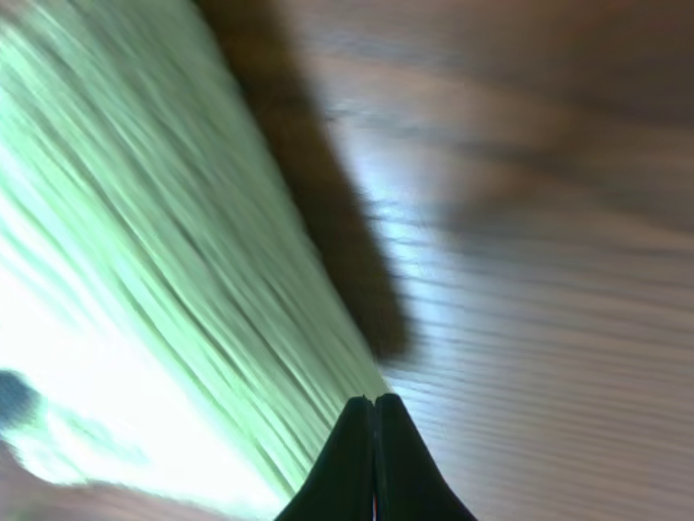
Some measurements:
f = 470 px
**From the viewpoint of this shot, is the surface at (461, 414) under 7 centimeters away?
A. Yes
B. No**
B

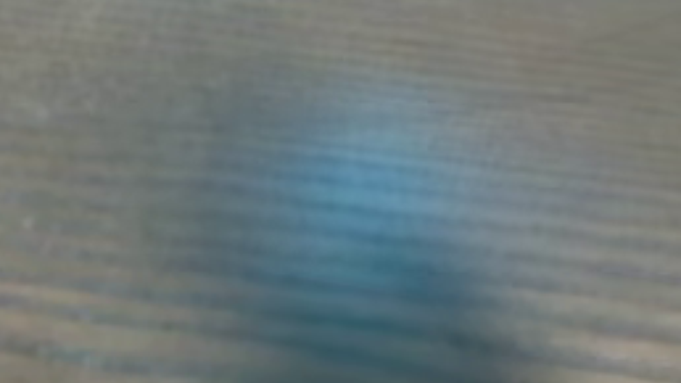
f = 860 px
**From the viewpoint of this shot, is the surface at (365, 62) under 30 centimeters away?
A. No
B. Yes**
B

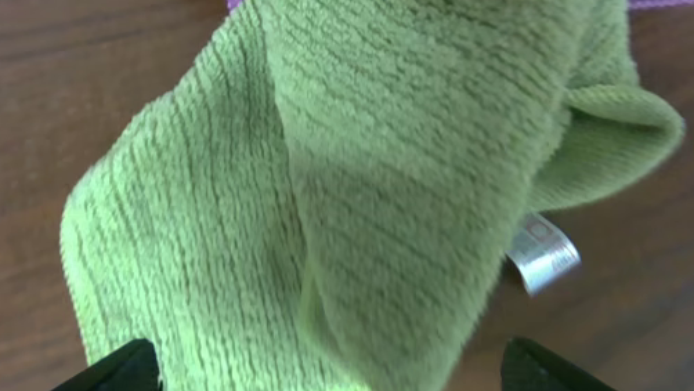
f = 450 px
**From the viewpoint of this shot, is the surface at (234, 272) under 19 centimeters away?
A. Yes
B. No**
A

